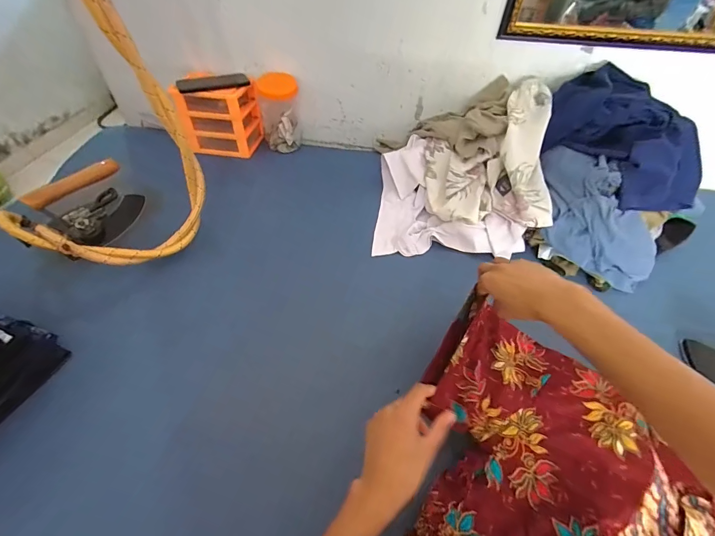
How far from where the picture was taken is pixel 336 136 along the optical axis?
92.5 centimetres

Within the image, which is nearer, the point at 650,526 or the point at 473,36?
the point at 650,526

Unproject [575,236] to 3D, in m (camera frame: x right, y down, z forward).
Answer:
(0.407, -0.059, 0.608)

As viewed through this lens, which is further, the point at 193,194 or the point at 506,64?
the point at 506,64

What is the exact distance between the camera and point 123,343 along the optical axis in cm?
55.0

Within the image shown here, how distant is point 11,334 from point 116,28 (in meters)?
0.454

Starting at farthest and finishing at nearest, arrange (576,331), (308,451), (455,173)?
(455,173), (308,451), (576,331)

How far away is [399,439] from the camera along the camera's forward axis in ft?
1.157

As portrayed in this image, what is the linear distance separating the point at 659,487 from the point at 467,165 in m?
0.582

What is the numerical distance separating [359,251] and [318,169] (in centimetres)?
44.4

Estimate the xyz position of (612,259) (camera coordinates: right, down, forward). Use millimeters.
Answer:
(475, -16, 606)

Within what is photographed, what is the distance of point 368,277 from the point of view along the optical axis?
632 millimetres

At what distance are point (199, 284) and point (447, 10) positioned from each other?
0.771 m

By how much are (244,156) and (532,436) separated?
0.885m

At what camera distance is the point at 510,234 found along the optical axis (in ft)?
2.101

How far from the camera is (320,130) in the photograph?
916mm

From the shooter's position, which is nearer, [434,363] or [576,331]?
[576,331]

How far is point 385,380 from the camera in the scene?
0.602 m

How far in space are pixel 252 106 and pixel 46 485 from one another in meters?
0.871

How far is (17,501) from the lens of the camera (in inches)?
16.63

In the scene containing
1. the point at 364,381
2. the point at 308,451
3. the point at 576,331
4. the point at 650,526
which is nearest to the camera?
the point at 576,331

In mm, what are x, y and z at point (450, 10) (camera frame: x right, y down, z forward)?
(198, -554, 696)

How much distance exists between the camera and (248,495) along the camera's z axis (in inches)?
19.52
